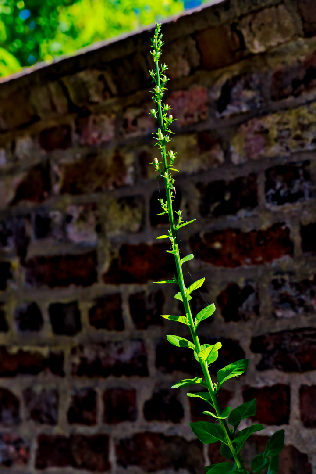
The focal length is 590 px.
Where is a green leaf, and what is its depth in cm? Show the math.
Pixel: (207, 432)
Edges: (189, 425), (225, 438)
Apparent size = √((225 - 189)² + (438 - 425)²) = 38 px
Physical size ≈ 5.5 cm
Distance = focal length · physical size / apparent size = 590 · 5.5 / 38 = 85.4 cm
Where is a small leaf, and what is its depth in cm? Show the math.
Pixel: (242, 413)
Edges: (229, 422), (256, 399)
Apparent size = √((256 - 229)² + (422 - 399)²) = 35 px
Physical size ≈ 5.2 cm
Distance = focal length · physical size / apparent size = 590 · 5.2 / 35 = 87.7 cm
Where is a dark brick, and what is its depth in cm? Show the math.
Pixel: (243, 246)
Edges: (192, 250), (292, 242)
Apparent size = √((292 - 192)² + (250 - 242)²) = 100 px
Physical size ≈ 20.4 cm
Distance = focal length · physical size / apparent size = 590 · 20.4 / 100 = 120.4 cm
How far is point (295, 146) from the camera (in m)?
1.16
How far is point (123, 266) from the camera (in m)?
1.34
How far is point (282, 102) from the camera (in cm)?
117.9
